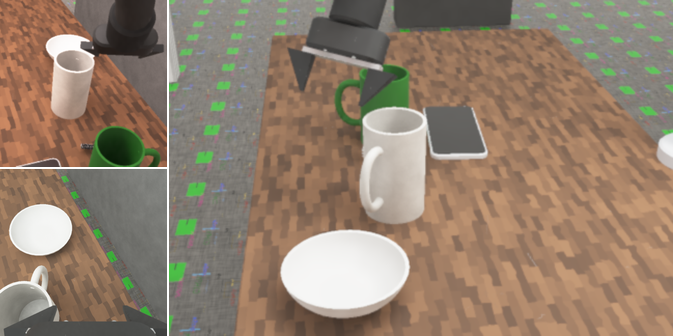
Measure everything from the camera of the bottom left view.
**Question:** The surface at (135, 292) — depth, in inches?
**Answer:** Close to 37.7 inches.

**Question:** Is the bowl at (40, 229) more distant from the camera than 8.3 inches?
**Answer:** Yep.

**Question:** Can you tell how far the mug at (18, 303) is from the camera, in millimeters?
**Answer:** 239 millimeters from the camera.

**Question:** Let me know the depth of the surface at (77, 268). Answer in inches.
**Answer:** About 12.4 inches.

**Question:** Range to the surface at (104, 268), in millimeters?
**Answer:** I'd say 320 millimeters.

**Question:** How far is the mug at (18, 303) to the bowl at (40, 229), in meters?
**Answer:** Around 0.165 meters.

